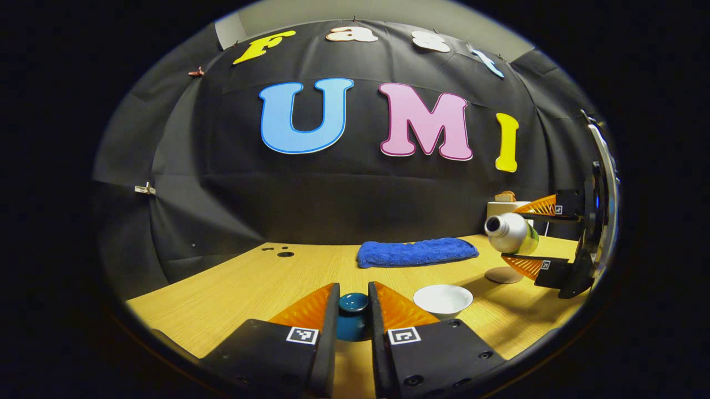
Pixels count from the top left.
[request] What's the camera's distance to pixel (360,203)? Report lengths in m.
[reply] 0.618m
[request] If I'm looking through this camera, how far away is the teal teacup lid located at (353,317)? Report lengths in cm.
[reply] 9.9cm
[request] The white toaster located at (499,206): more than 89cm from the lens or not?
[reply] No
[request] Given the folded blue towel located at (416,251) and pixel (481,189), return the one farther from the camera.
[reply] Pixel (481,189)
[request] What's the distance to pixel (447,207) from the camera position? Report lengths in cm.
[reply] 65.4cm
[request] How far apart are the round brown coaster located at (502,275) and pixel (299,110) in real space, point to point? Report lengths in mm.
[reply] 779mm
